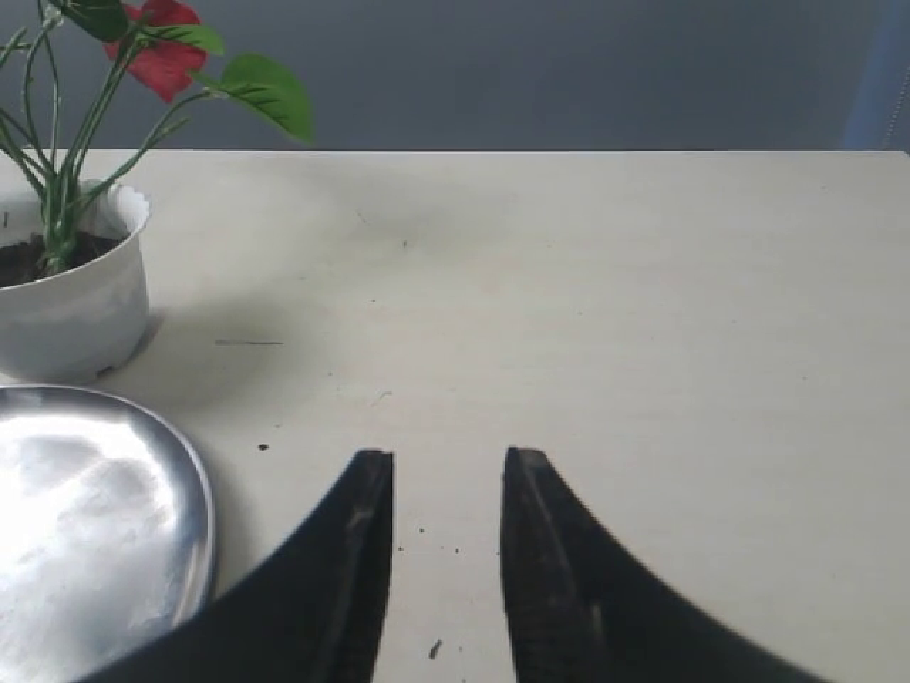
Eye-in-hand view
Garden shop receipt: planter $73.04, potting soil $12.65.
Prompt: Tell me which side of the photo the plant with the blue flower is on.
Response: Left side, but the flower is red.

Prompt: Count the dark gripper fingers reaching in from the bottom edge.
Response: Two.

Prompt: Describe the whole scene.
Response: A pale, scuffed tabletop stands in front of a dark grey-blue background. On the left are a potted plant with green leaves and a red flower, and a round, shiny metal plate or tray. Two dark gripper fingers reach in from the bottom edge, and the rest of the table is mostly empty.

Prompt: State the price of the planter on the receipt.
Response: The planter cost $73.04.

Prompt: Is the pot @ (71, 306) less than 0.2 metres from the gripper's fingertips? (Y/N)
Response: N.

